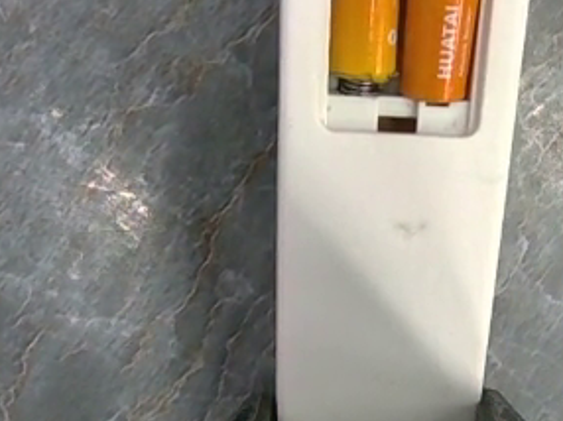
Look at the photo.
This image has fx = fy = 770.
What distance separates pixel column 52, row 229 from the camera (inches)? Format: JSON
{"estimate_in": 5.6}

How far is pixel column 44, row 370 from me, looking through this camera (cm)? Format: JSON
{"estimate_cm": 14.7}

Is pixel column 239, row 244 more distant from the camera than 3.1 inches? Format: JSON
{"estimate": true}

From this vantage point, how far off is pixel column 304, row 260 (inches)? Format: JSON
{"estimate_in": 4.8}

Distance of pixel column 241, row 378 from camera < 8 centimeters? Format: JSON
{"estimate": false}

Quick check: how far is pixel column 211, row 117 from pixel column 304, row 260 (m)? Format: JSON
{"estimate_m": 0.033}

